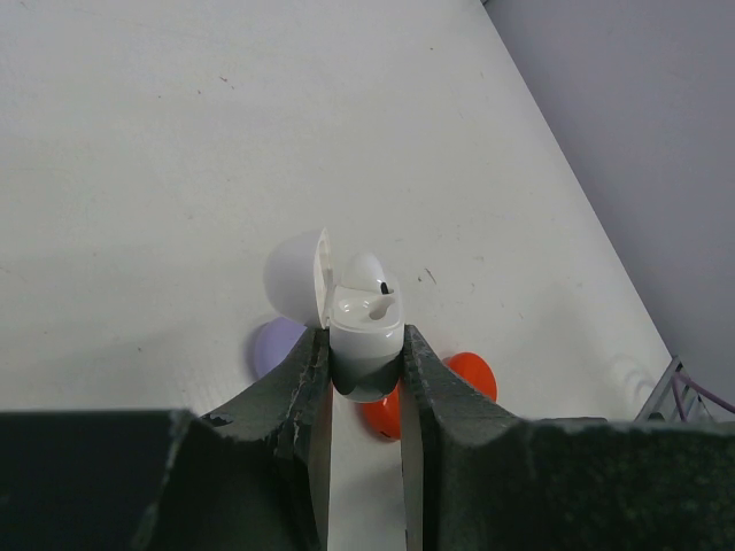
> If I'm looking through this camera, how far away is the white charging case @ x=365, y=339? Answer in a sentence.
It's roughly 0.114m from the lens.
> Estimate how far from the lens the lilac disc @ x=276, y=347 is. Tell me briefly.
Roughly 0.238m.
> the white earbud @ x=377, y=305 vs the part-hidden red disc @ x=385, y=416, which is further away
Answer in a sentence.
That would be the part-hidden red disc.
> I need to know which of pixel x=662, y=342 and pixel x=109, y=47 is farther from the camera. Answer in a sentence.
My answer is pixel x=662, y=342.
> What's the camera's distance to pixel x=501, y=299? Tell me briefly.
Estimated at 0.439m.
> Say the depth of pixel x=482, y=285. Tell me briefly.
Close to 0.427m.
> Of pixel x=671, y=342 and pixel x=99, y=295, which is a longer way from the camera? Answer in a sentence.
My answer is pixel x=671, y=342.
